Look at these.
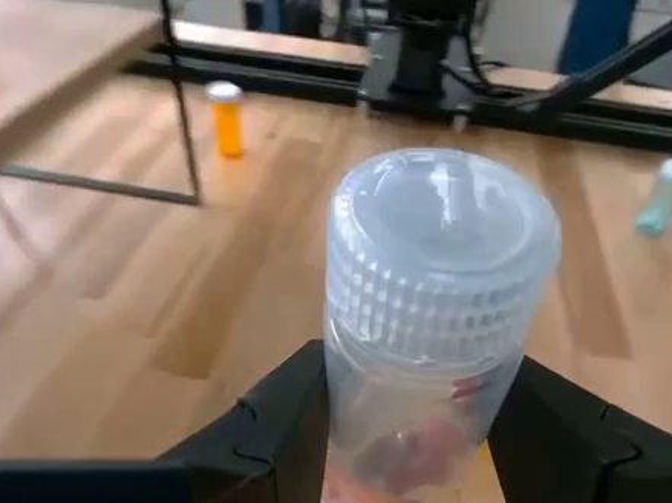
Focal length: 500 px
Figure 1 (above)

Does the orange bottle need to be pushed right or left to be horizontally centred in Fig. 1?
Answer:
right
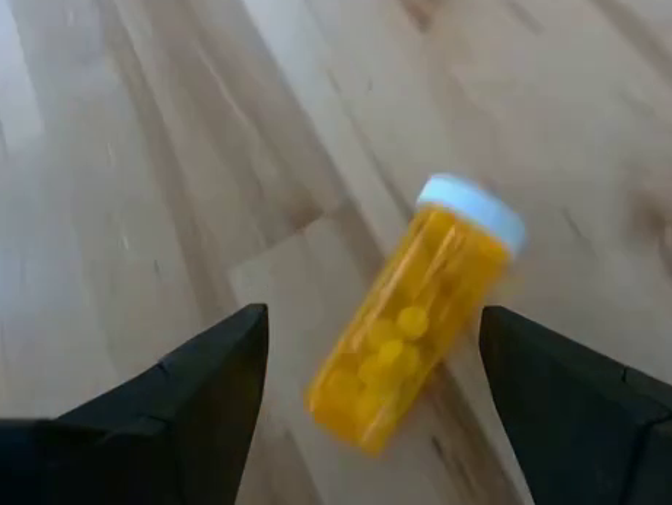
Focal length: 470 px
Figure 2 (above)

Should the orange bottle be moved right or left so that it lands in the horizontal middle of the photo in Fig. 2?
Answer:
left
